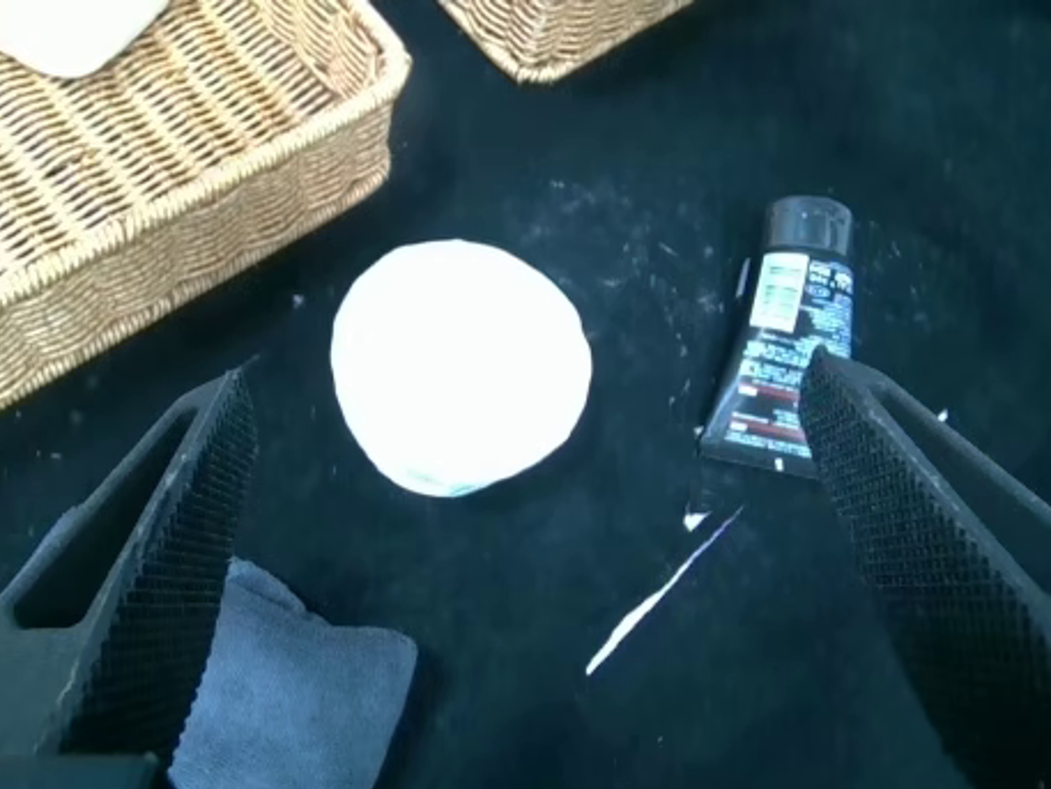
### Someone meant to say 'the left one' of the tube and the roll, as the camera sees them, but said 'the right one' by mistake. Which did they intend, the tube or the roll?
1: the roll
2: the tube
1

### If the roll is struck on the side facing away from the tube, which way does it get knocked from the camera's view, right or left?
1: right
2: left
1

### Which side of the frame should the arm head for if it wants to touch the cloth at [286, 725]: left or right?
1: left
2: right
1

